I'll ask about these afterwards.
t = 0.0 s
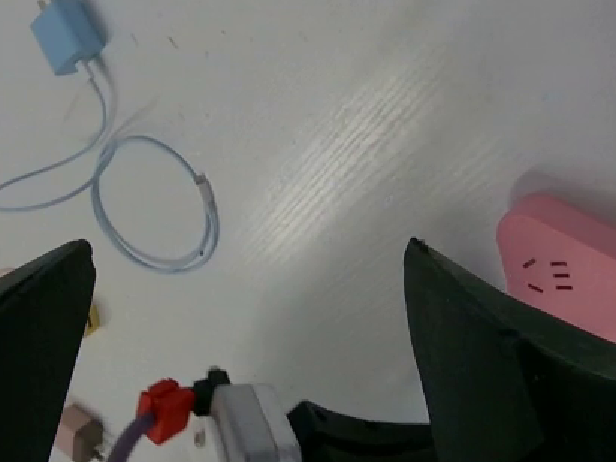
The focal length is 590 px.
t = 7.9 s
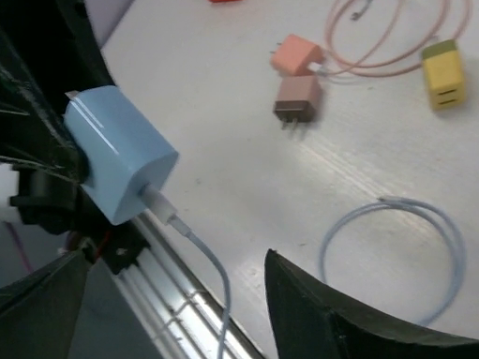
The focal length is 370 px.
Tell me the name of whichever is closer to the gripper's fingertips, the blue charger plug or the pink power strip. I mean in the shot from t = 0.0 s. The pink power strip.
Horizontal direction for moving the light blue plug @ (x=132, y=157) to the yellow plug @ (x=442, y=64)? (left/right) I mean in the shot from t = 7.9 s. Right.
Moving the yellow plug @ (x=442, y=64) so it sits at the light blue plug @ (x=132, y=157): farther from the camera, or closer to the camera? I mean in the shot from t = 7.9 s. Closer.
